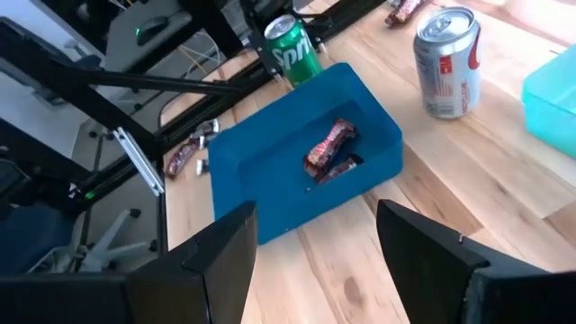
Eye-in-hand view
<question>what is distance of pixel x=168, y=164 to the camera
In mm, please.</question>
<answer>580 millimetres.</answer>
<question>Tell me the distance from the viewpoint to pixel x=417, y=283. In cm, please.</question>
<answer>7.8 centimetres.</answer>
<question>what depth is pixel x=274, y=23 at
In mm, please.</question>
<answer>471 millimetres.</answer>
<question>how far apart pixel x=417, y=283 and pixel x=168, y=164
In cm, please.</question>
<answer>57.7 centimetres.</answer>
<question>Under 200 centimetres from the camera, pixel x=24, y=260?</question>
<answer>Yes.</answer>
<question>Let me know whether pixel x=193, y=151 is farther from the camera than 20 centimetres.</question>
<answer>Yes.</answer>
